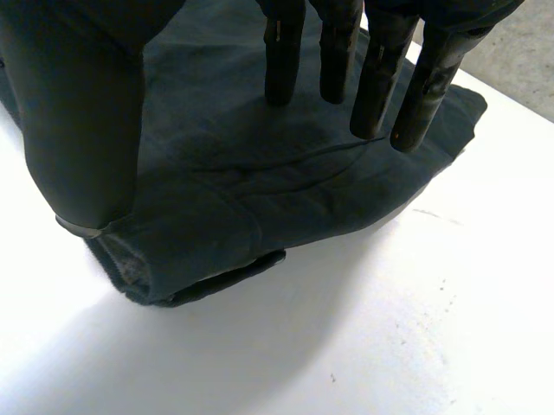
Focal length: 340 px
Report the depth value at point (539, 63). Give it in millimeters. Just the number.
540

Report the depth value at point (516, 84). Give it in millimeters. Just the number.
567

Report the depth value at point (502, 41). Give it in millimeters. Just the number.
561

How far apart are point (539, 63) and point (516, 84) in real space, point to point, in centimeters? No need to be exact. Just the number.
4

